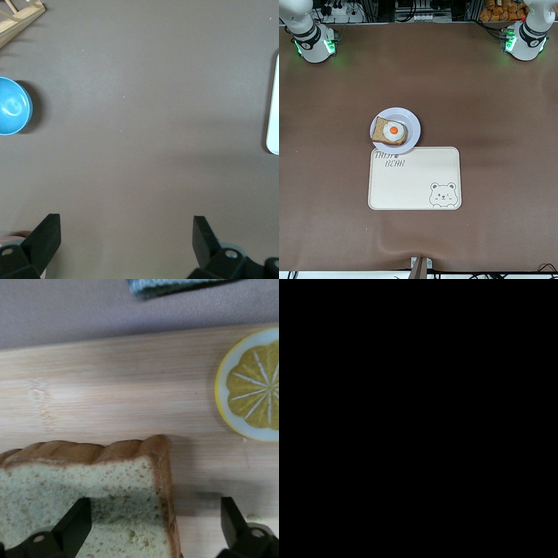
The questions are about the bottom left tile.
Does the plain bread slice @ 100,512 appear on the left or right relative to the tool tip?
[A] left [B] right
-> [A]
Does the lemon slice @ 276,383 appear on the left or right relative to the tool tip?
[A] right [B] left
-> [A]
